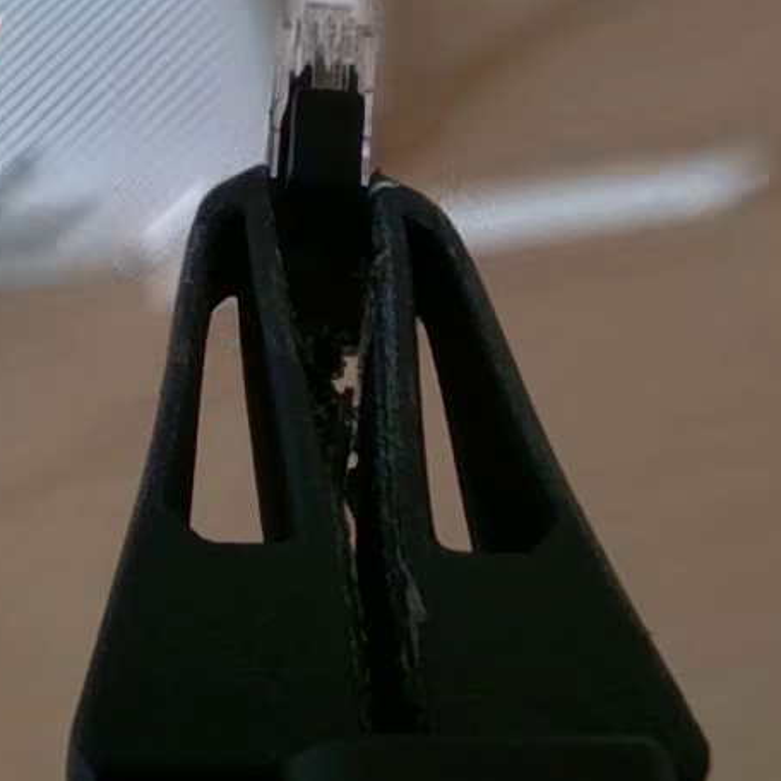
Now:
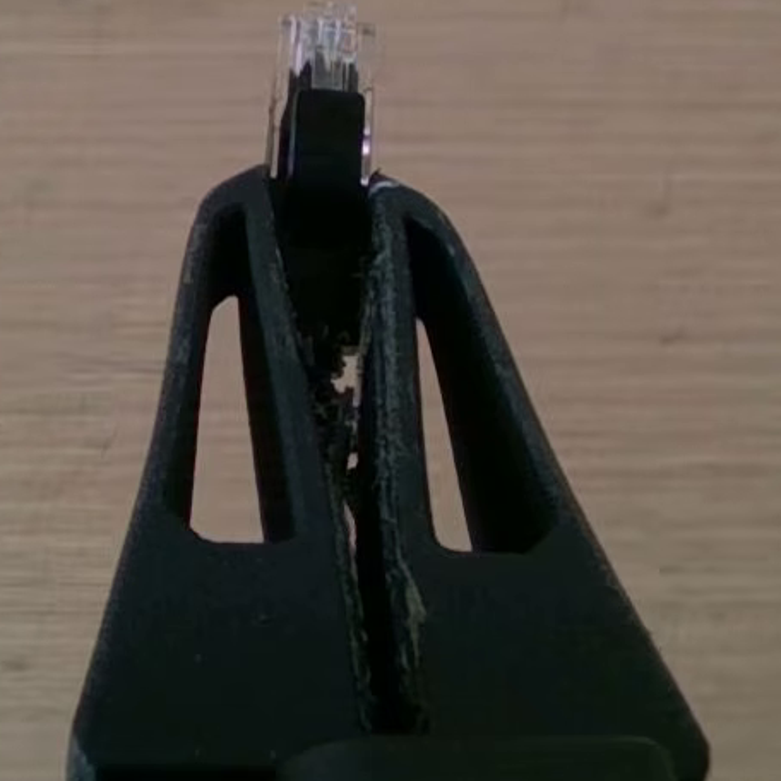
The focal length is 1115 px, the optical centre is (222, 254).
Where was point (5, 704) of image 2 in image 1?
out of view
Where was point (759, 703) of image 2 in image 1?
out of view
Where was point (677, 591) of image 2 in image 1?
out of view
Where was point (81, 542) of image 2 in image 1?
out of view
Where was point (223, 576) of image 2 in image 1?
on the gripper
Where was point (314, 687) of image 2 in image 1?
on the gripper
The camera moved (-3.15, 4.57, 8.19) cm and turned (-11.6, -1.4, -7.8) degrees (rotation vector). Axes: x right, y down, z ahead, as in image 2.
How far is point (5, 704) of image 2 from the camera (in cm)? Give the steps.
Same point in image 1: out of view, so can't triangulate
Depth ~ 19.5 cm
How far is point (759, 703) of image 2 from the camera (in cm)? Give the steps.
Same point in image 1: out of view, so can't triangulate
Depth ~ 18.8 cm
